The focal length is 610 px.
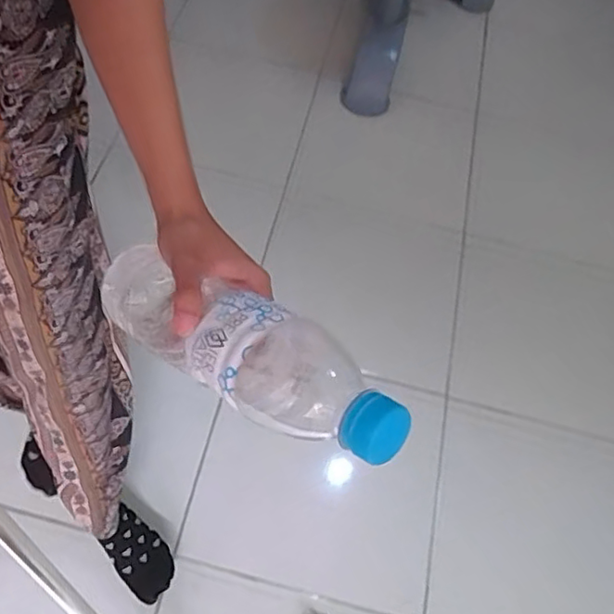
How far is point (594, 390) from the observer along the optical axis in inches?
51.83

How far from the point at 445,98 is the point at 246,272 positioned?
1.388m

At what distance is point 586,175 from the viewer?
1646 mm

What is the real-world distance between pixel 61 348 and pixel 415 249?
932 mm

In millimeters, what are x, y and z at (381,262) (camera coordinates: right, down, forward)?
(156, -94, 1345)

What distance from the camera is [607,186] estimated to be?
1596 mm

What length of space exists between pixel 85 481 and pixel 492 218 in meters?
1.294

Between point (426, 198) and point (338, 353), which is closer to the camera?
point (338, 353)

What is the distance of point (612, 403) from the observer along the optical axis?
1272mm

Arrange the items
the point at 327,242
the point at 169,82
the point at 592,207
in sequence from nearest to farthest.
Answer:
the point at 169,82, the point at 327,242, the point at 592,207

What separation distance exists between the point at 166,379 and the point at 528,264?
0.912 meters

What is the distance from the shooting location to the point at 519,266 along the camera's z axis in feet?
4.995

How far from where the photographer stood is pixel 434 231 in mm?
1384

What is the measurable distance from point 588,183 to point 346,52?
0.687 metres

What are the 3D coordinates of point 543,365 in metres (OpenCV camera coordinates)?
(0.531, 0.138, 1.428)

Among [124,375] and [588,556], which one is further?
[588,556]

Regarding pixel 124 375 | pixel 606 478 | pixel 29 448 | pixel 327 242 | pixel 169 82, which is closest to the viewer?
pixel 169 82

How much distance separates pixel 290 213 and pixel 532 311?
0.608 meters

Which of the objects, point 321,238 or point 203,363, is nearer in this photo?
point 203,363

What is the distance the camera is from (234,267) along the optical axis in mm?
383

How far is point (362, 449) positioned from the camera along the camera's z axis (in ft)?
0.932

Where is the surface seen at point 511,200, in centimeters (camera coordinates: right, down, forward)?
(53.8, -27.8, 171.0)

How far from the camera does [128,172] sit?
1096mm
